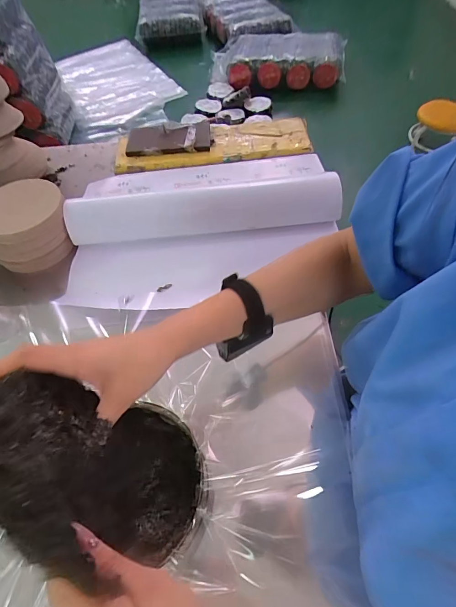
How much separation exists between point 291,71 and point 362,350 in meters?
2.00

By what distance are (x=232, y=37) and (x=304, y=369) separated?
7.148 ft

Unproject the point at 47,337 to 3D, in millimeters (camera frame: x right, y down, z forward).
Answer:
(-296, 57, 583)

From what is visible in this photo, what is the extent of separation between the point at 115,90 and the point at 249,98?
1052mm

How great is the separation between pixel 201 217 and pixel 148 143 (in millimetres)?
269

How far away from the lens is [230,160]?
29.22 inches

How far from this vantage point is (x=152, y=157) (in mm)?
762

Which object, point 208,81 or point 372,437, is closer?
point 372,437

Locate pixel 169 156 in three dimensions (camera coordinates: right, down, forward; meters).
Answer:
(-0.123, -0.311, 0.752)

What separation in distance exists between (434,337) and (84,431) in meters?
0.27

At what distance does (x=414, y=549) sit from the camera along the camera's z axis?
223mm

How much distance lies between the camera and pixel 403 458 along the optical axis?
0.24 metres

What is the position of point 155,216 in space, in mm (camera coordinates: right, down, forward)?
(-129, -155, 631)

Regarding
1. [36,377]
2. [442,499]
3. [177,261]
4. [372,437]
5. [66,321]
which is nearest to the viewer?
[442,499]

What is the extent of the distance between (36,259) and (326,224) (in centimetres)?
52.1

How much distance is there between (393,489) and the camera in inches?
9.44

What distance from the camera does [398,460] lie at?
0.24 m

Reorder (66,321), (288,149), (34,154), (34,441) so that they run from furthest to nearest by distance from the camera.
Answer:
(34,154) > (288,149) > (66,321) > (34,441)

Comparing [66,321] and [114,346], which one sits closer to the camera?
[114,346]

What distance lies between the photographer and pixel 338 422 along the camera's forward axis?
50.7 centimetres

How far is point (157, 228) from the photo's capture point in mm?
640

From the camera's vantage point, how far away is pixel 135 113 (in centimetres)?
207.2
